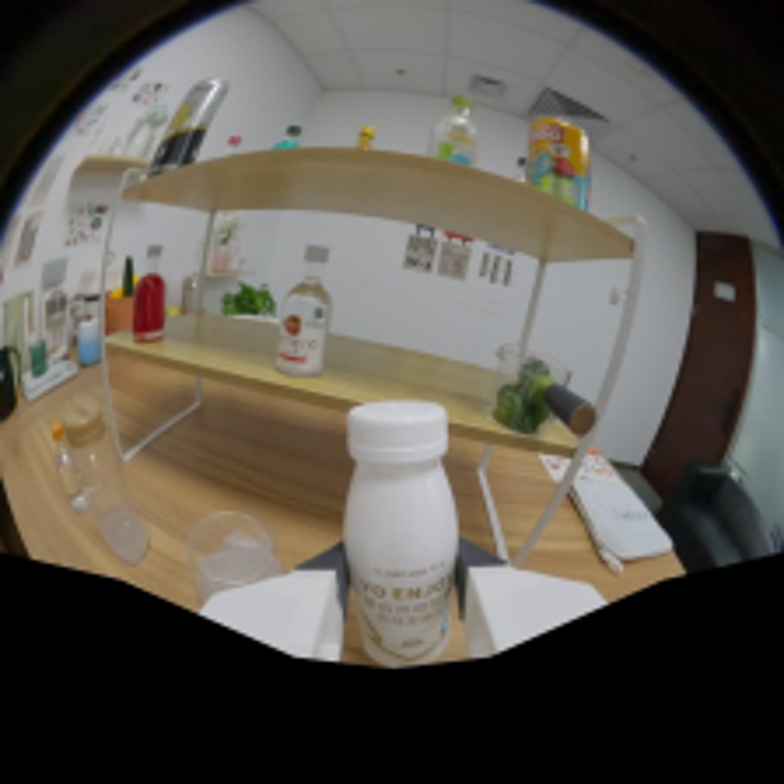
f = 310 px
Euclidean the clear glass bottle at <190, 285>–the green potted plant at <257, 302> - 75.7 cm
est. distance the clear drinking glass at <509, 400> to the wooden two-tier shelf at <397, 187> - 18.3 cm
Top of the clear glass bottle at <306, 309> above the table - 24.9 cm
